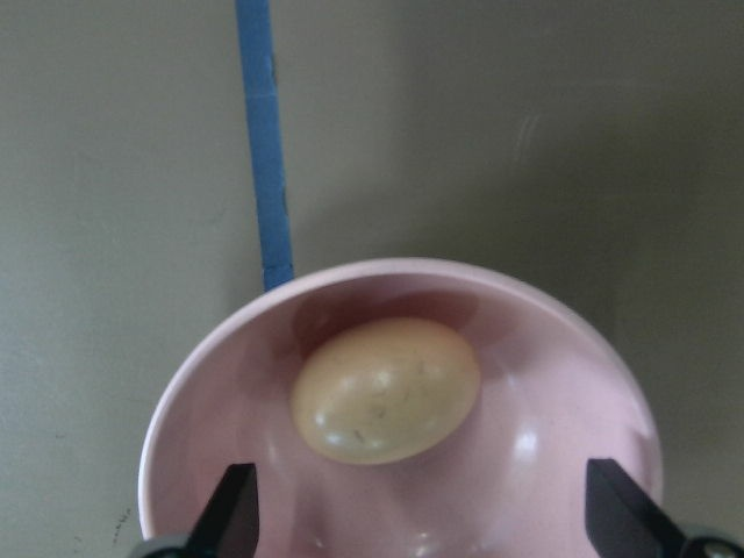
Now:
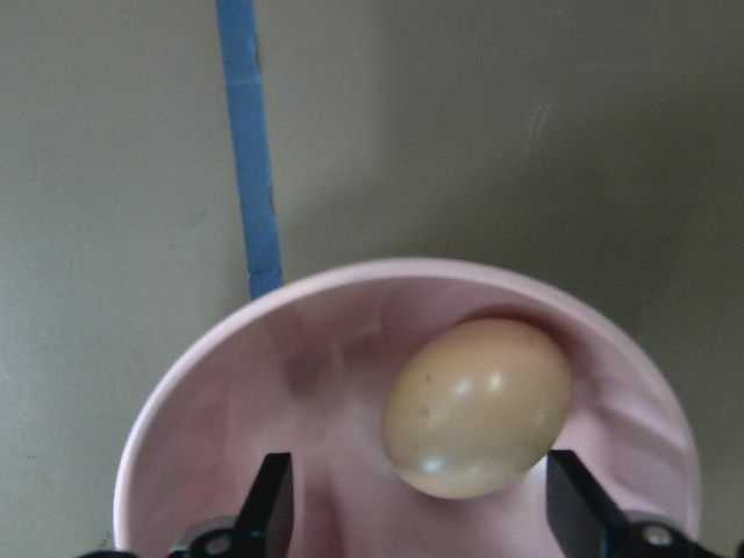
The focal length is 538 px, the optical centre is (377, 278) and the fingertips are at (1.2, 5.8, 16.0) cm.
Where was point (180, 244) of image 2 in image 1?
[201, 241]
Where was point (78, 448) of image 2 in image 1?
[103, 428]
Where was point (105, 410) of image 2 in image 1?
[129, 393]
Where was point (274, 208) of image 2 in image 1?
[287, 209]
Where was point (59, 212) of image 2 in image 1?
[93, 211]
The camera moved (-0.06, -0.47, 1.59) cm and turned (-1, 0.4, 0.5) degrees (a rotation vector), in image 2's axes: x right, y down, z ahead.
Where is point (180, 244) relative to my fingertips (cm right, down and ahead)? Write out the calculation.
In image 1: (201, 241)
Lens distortion: small
Corrected for the turn = (201, 241) rotated by (1, -0.4, -0.5) degrees = (196, 233)
Parallax in x = 196 − 180 = 16 px
Pixels from centre = 196 − 377 = -181 px
Depth = (focal length × move right − pixels from centre × move ahead) / parallax = (538 × (-0.06) − (-181) × 1.59) / 16 = (-32.28 − (-287.79)) / 16 = 255.51 / 16 = 16.0 cm
Right of the camera = (x − centre x) × depth / focal length = (180 − 377) × 16.0 / 538 = -5.9 cm
Down from the camera = (y − centre y) × depth / focal length = (244 − 278) × 16.0 / 538 = -1.0 cm
Offset = (right, down, depth) − fingertips = (-5.9, -1.0, 16.0) − (1.2, 5.8, 16.0) = (-7.1, -6.8, 0.0) cm
Between the fingers? no
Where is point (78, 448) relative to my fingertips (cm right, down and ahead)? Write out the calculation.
In image 1: (103, 428)
Lens distortion: small
Corrected for the turn = (103, 428) rotated by (1, -0.4, -0.5) degrees = (101, 421)
Parallax in y = 421 − 448 = -27 px
Pixels from centre = 421 − 278 = 143 px
Depth = (focal length × move down − pixels from centre × move ahead) / parallax = (538 × (-0.47) − 143 × 1.59) / (-27) = (-252.86 − 227.37) / (-27) = -480.23 / (-27) = 17.8 cm
Right of the camera = (x − centre x) × depth / focal length = (78 − 377) × 17.8 / 538 = -9.9 cm
Down from the camera = (y − centre y) × depth / focal length = (448 − 278) × 17.8 / 538 = 5.6 cm
Offset = (right, down, depth) − fingertips = (-9.9, 5.6, 17.8) − (1.2, 5.8, 16.0) = (-11.1, -0.2, 1.8) cm
Between the fingers? no
